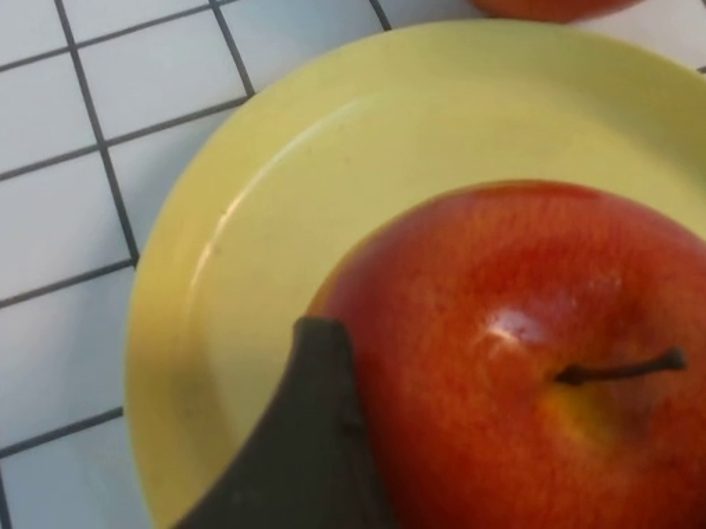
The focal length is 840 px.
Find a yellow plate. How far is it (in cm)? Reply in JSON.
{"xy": [407, 115], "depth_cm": 25.5}
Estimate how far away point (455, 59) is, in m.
0.254
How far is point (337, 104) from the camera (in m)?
0.253
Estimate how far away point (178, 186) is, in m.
0.238
